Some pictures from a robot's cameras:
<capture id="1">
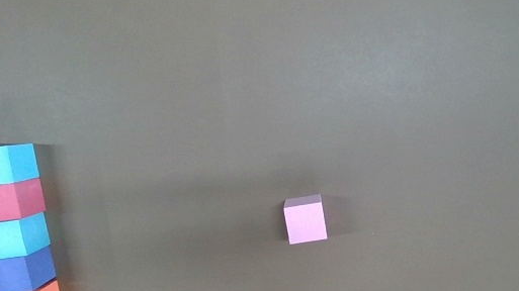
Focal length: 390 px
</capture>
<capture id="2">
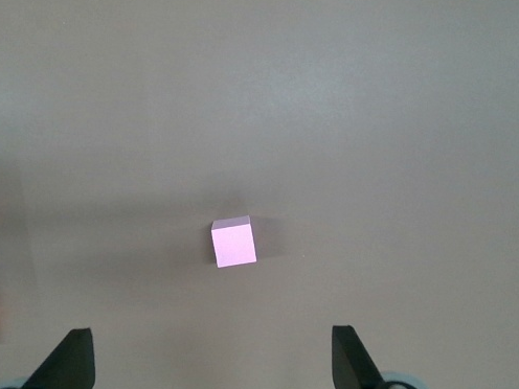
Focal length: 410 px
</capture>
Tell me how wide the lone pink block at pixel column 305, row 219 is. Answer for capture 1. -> Approx. 6.0 centimetres.
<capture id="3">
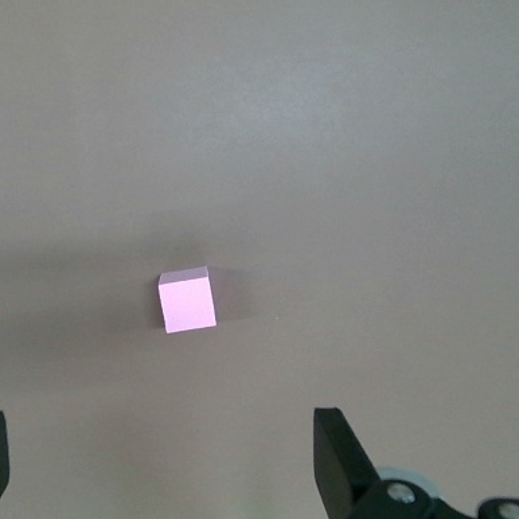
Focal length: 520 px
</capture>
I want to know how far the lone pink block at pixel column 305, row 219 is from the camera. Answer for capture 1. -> Approx. 61.0 centimetres.
